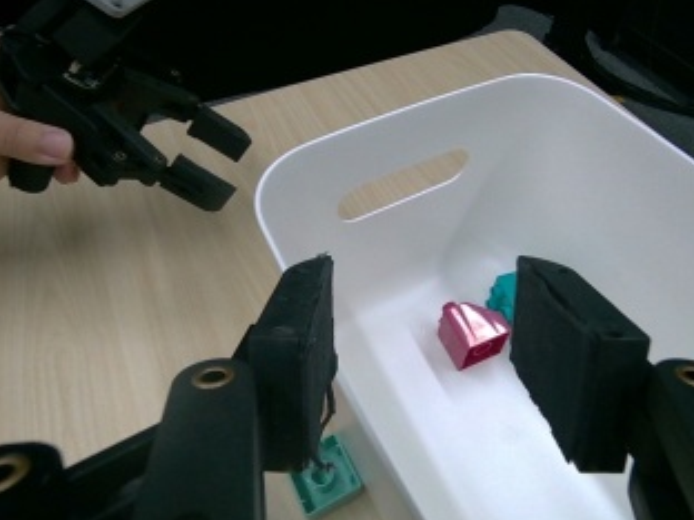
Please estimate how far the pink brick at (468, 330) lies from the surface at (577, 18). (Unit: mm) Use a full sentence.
Going straight from the pink brick at (468, 330) to the surface at (577, 18) covers 1416 mm.
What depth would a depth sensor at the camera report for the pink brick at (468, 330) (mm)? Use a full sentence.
The estimated depth of the pink brick at (468, 330) from the camera is 272 mm.
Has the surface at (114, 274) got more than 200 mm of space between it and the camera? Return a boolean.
true
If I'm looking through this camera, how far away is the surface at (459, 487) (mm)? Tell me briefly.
The surface at (459, 487) is at a depth of 260 mm.
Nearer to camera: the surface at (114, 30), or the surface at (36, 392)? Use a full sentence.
Between the surface at (114, 30) and the surface at (36, 392), the lens is nearest to the surface at (114, 30).
